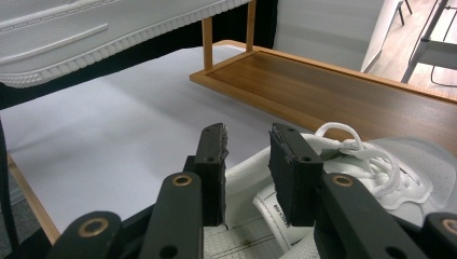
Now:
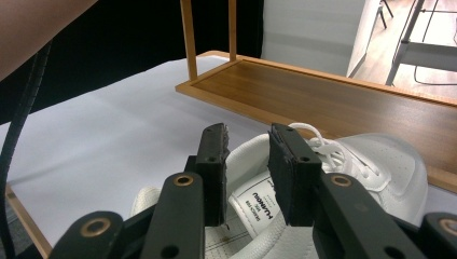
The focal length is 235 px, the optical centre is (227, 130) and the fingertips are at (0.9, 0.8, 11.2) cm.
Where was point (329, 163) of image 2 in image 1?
[366, 169]
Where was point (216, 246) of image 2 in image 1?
[237, 249]
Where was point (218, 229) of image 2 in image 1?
[238, 231]
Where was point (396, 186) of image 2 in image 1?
[437, 197]
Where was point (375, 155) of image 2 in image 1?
[413, 162]
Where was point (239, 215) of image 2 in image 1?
[267, 219]
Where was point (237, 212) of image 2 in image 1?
[264, 216]
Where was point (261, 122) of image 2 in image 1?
[279, 117]
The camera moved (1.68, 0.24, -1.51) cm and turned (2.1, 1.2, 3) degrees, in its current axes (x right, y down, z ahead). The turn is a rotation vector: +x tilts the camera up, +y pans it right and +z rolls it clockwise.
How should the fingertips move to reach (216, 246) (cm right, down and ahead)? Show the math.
Same point in image 1: (237, 249)
Lens distortion: small
Without the rotation = (237, 249) rotated by (-2.1, -1.2, -3) degrees = (239, 259)
Disparity in x = 239 - 216 = 23 px
Pixels from centre = 239 - 227 = 12 px
Depth = (focal length * move right - pixels from centre * move ahead) / disparity = (235 * 1.68 - 12 * (-1.51)) / 23 = (394.8 - (-18.12)) / 23 = 412.92 / 23 = 18.0 cm
Right of the camera = (x - centre x) * depth / focal length = (216 - 227) * 18.0 / 235 = -0.8 cm
Down from the camera = (y - centre y) * depth / focal length = (246 - 130) * 18.0 / 235 = 8.9 cm
From the fingertips = (right, down, depth) - fingertips = (-0.8, 8.9, 18.0) - (0.9, 0.8, 11.2) = (-1.7, 8.1, 6.8) cm
Would closing now pinch that exact spot? no
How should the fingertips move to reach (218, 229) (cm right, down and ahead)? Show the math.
Same point in image 1: (238, 231)
Lens distortion: small
Without the rotation = (238, 231) rotated by (-2.1, -1.2, -3) degrees = (239, 241)
Disparity in x = 239 - 218 = 21 px
Pixels from centre = 239 - 227 = 12 px
Depth = (focal length * move right - pixels from centre * move ahead) / disparity = (235 * 1.68 - 12 * (-1.51)) / 21 = (394.8 - (-18.12)) / 21 = 412.92 / 21 = 19.7 cm
Right of the camera = (x - centre x) * depth / focal length = (218 - 227) * 19.7 / 235 = -0.8 cm
Down from the camera = (y - centre y) * depth / focal length = (229 - 130) * 19.7 / 235 = 8.3 cm
From the fingertips = (right, down, depth) - fingertips = (-0.8, 8.3, 19.7) - (0.9, 0.8, 11.2) = (-1.7, 7.5, 8.5) cm
Would closing now pinch that exact spot? no
